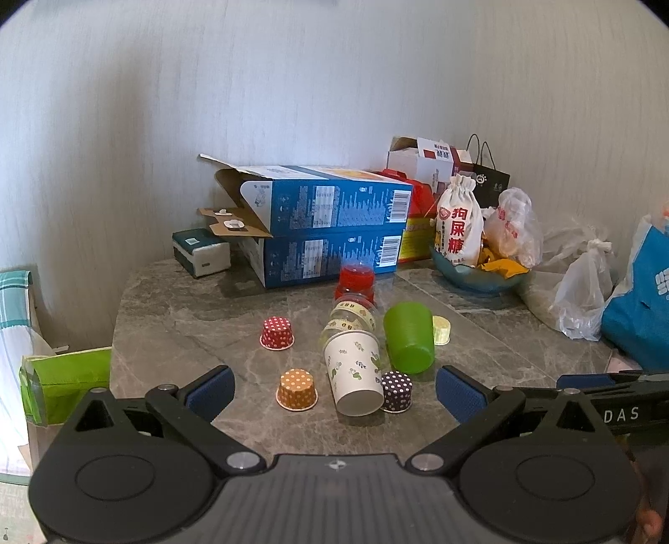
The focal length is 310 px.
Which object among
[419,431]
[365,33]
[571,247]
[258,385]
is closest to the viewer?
[419,431]

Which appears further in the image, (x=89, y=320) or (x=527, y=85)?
(x=527, y=85)

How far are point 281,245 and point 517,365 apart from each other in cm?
44.8

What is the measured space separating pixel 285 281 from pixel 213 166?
33.9 centimetres

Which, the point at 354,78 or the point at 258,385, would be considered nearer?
the point at 258,385

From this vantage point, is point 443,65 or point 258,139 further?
point 443,65

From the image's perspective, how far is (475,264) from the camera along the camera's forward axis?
61.7cm

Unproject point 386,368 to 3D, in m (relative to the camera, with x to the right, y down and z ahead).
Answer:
(0.071, 0.096, 0.413)

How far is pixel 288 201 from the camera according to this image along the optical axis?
50.1cm

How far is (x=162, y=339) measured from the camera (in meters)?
0.414

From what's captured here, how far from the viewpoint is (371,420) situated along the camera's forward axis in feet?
1.085

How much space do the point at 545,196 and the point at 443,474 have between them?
42.66 inches

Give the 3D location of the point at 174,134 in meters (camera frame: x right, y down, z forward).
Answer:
(-0.356, -0.363, 0.558)

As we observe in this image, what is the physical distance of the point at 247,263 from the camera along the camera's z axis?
672 mm

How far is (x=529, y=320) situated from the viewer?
21.78 inches

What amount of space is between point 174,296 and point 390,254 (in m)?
0.456

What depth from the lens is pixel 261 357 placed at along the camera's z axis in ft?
1.341

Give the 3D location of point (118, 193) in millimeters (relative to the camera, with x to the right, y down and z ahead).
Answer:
(-482, -233, 546)

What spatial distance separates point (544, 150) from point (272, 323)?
99.2 cm

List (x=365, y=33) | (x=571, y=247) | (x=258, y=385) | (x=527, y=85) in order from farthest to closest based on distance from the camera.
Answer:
(x=527, y=85) → (x=365, y=33) → (x=571, y=247) → (x=258, y=385)

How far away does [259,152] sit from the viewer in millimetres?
684

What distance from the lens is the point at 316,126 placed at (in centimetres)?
72.3

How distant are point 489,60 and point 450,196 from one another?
762 mm
